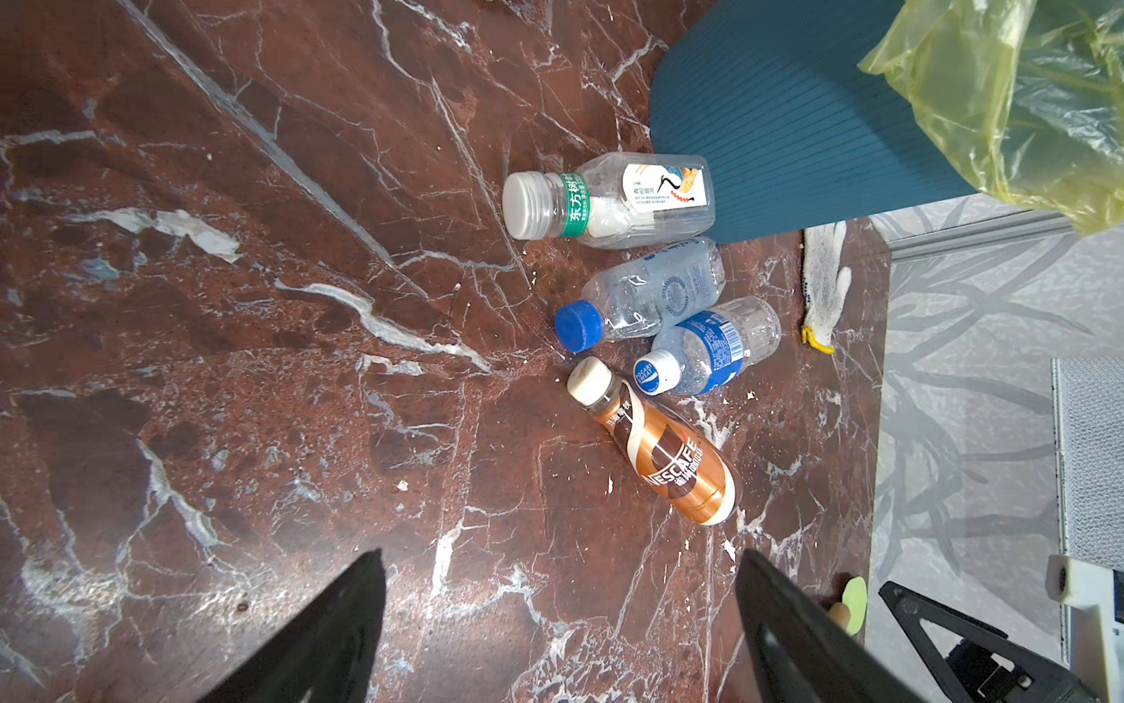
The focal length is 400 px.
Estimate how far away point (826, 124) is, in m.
0.263
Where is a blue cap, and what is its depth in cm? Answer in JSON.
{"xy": [579, 326], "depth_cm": 26.4}
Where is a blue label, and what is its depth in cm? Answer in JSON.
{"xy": [712, 328], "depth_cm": 32.1}
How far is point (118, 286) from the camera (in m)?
0.171
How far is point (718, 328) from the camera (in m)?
0.323
